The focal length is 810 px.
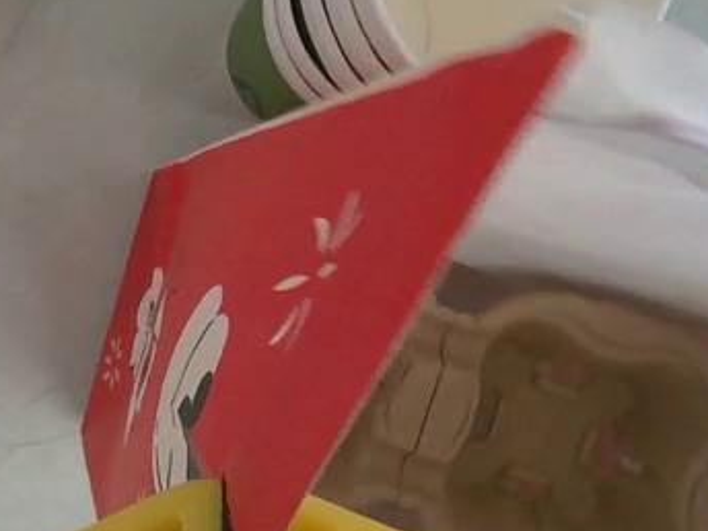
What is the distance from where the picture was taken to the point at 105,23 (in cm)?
31.9

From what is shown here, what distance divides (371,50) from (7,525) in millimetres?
247

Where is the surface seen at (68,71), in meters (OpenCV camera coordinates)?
(-0.116, -0.080, 0.314)

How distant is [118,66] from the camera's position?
12.68 inches

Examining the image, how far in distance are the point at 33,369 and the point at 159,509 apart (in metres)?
0.260

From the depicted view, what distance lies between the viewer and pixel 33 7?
30.7cm

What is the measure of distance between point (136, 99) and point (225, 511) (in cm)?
27.3

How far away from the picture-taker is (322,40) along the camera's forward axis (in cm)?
20.1

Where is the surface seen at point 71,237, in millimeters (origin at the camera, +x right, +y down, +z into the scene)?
(-116, -11, 318)

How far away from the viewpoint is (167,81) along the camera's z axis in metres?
0.330

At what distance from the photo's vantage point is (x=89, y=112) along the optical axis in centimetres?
31.8

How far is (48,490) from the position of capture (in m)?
0.320

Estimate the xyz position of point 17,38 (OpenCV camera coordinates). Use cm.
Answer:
(-13.5, -9.2, 30.5)

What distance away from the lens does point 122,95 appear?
32.3 cm

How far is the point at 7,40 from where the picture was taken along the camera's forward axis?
0.304 metres
